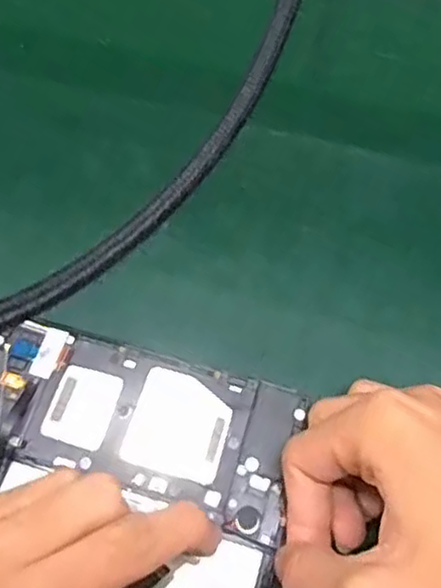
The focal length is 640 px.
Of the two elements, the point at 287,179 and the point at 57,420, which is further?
the point at 287,179

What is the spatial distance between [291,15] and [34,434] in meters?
0.228

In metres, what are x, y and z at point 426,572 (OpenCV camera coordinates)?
(0.062, 0.082, 0.202)

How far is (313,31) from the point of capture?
41.5 cm

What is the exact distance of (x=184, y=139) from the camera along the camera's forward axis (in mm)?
379

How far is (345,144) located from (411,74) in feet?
0.257

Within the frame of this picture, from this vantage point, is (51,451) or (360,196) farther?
(360,196)

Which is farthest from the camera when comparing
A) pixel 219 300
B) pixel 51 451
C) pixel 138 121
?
pixel 138 121

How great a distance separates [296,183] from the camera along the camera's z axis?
36.0cm

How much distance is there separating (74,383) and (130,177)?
12.5 centimetres

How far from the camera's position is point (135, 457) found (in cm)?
29.9

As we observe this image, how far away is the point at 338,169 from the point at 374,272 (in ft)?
0.214

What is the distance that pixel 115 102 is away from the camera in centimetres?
37.9

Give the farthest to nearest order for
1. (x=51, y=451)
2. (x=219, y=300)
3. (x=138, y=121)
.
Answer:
(x=138, y=121)
(x=219, y=300)
(x=51, y=451)

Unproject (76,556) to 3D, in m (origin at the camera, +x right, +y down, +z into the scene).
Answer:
(-0.047, 0.085, 0.230)

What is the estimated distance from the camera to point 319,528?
0.263m

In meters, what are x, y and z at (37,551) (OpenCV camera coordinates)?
(-0.059, 0.082, 0.229)

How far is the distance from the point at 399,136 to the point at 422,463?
21.4cm

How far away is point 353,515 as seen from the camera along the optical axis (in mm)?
268

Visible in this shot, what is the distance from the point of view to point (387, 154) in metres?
0.365

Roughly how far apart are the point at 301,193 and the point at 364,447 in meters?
0.165

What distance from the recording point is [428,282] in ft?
1.118

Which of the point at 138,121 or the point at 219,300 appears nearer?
the point at 219,300
